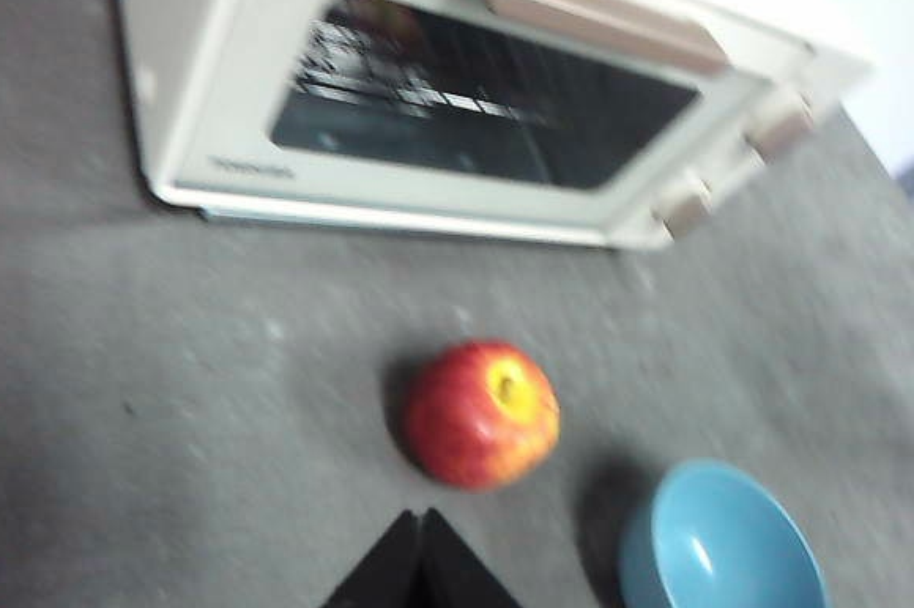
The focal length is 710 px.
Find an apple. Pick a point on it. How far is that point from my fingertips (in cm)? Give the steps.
Where the fingertips would meet: at (427, 528), depth: about 12.3 cm
Apple: at (481, 415), depth: about 33.7 cm
Ahead = object depth - fingertip depth = 33.7 - 12.3 = 21.4 cm
Right of the fingertips: about 2.7 cm
Down from the fingertips: about -0.2 cm
Total distance = sqrt(ahead^2 + right^2 + down^2) = sqrt(21.4^2 + 2.7^2 + (-0.2)^2) = 21.6 cm
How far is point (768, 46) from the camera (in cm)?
36.1
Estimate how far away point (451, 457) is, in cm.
34.4
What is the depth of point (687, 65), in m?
0.32
